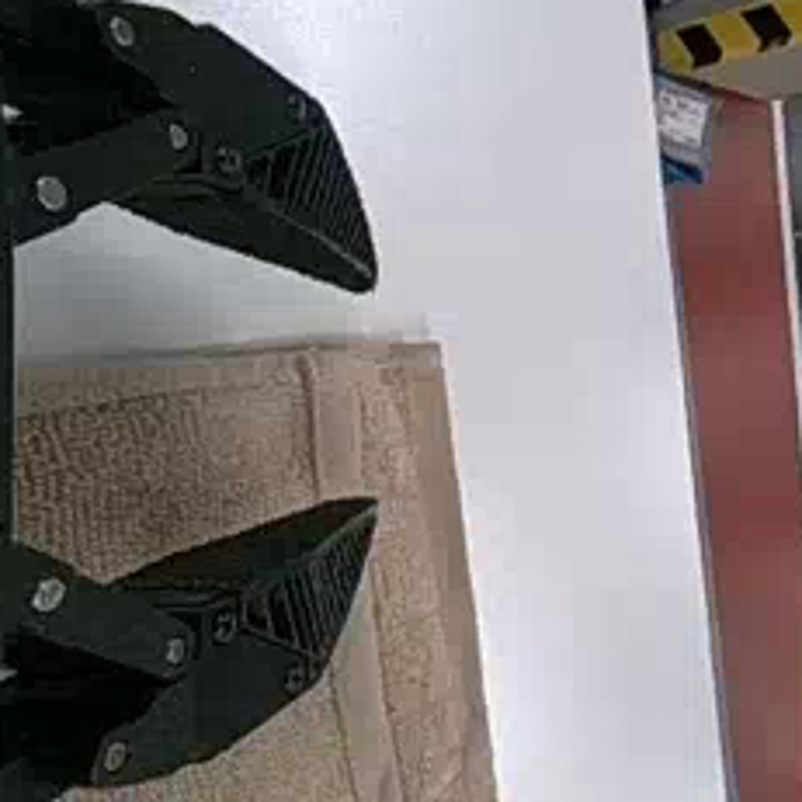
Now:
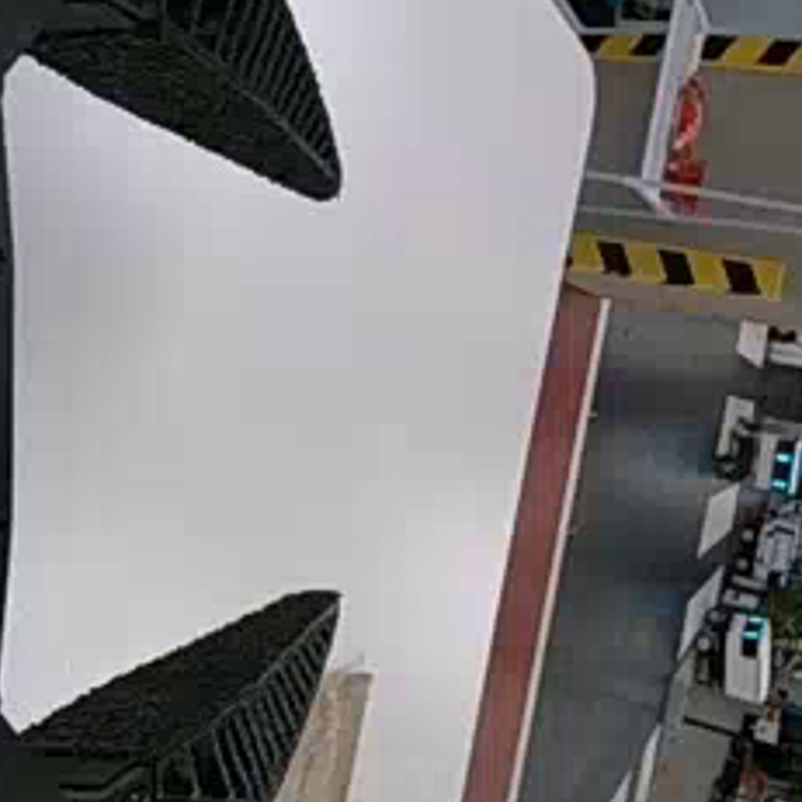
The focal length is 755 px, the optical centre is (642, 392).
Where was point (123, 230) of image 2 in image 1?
out of view
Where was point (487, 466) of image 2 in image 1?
[576, 24]
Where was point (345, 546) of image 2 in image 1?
[282, 48]
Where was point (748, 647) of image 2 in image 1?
out of view
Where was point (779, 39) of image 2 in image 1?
out of view
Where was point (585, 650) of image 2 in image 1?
out of view
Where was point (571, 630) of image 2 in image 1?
out of view
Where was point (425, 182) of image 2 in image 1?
out of view
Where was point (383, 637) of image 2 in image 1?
[452, 264]
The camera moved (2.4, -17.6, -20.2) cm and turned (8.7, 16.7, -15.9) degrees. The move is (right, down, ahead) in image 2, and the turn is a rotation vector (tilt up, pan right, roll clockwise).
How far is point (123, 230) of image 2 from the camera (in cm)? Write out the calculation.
Same point in image 1: out of view, so can't triangulate
Estimated depth ≈ 24.1 cm
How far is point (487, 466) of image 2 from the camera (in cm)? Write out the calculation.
Same point in image 1: (576, 24)
Lens distortion: small
With the camera's turn undone = (576, 24) rotated by (-8.7, -16.7, 15.9) degrees = (446, 108)
Disparity in y = 108 - 466 = -358 px
Pixels from centre = 108 - 392 = -284 px
Depth = (focal length * move down - pixels from centre * move ahead) / disparity = (755 * (-17.6) - (-284) * (-20.2)) / (-358) = (-13288 - 5736.8) / (-358) = -19024.8 / (-358) = 53.1 cm
